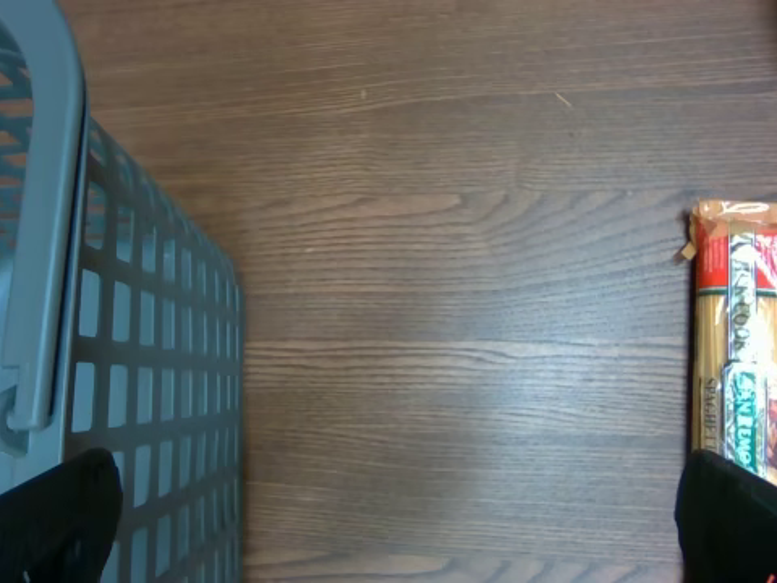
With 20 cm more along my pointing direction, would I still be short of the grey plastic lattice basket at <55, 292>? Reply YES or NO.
NO

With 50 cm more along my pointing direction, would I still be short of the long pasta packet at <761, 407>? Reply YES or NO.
NO

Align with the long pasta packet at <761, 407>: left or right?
right

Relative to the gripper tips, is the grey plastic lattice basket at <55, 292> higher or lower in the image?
higher

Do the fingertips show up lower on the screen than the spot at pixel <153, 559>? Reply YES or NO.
NO

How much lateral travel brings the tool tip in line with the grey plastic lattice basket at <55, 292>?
left: 10.1 cm

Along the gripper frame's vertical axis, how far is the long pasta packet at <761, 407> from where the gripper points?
down: 15.4 cm

